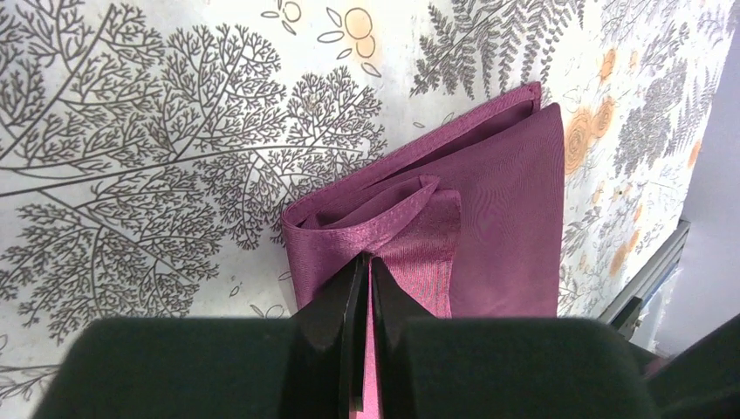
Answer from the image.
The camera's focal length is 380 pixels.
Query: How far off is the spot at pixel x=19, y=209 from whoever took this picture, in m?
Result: 0.084 m
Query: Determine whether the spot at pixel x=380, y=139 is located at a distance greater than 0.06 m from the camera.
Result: Yes
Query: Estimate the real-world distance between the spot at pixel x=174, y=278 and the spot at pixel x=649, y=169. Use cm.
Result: 44.5 cm
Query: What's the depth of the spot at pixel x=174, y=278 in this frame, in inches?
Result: 4.4 in
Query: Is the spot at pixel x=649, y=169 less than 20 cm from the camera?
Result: No
